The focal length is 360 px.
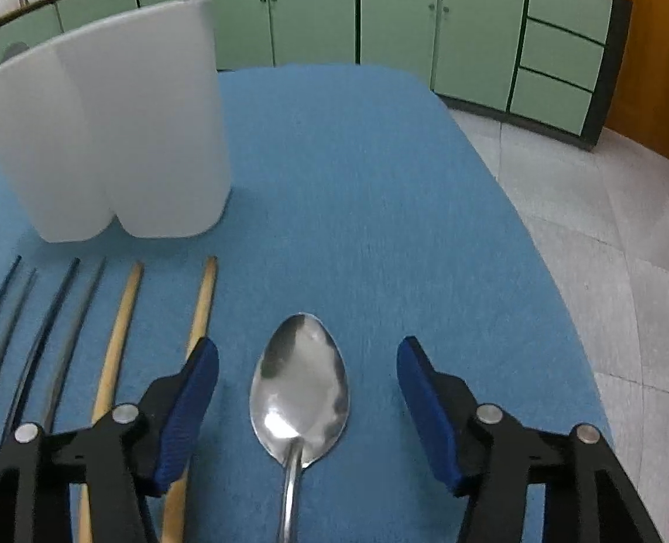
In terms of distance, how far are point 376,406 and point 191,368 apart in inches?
2.73

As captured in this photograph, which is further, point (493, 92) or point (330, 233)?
point (493, 92)

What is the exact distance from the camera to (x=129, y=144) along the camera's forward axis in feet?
0.461

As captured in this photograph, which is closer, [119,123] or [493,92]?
[119,123]

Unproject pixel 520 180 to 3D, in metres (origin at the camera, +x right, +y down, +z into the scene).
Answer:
(0.665, -0.313, 1.128)

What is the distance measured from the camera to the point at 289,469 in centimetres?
11.0

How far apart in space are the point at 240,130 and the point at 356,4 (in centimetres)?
148.4

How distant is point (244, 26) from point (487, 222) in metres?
1.924

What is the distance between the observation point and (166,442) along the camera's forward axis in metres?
0.069

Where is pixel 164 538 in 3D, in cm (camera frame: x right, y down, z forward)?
(-5.6, 9.3, 8.8)

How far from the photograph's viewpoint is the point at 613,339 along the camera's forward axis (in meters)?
0.711

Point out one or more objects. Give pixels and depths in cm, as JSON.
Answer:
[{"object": "silver spoon", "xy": [298, 393], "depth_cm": 12.4}]

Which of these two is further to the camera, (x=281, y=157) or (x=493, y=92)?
(x=493, y=92)

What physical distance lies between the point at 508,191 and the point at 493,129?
1.530 feet

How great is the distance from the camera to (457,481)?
0.210 ft

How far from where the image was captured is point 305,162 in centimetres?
23.3

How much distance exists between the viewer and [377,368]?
138 mm

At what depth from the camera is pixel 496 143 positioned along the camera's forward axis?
1.292 metres
